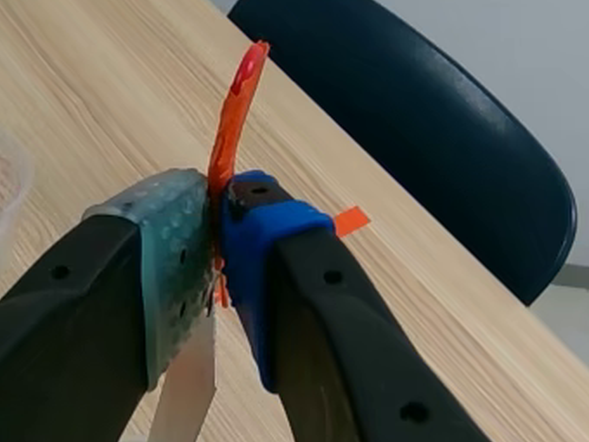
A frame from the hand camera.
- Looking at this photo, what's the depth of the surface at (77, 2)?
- It's 657 mm away.
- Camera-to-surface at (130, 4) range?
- That's 687 mm.
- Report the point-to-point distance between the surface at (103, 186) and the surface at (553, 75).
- They're about 966 mm apart.
